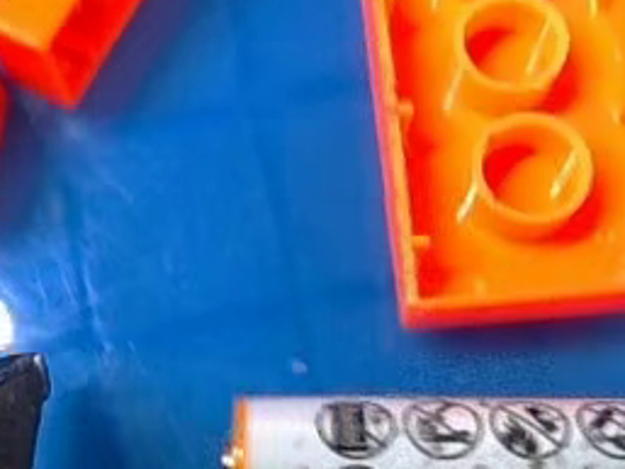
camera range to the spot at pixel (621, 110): 11.7 centimeters
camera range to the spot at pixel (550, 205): 11.2 centimeters
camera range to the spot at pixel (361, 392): 11.3 centimeters
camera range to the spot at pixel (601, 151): 11.6 centimeters
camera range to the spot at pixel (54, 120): 12.4 centimeters
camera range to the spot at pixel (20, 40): 11.3 centimeters
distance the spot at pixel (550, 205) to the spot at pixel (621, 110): 1.5 centimeters
